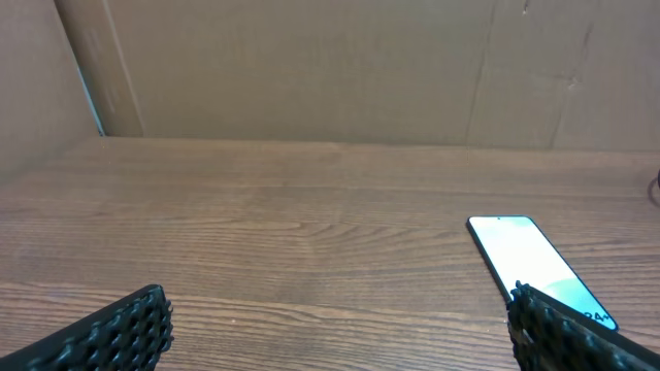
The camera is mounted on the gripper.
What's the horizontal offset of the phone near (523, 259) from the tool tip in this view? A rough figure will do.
19 cm to the right.
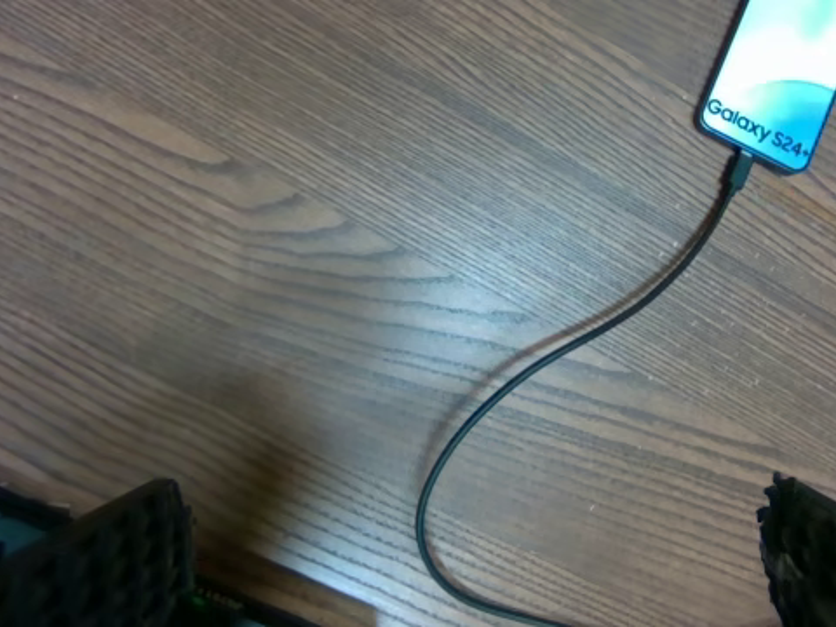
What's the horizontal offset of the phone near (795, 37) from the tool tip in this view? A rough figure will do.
20 cm to the right.
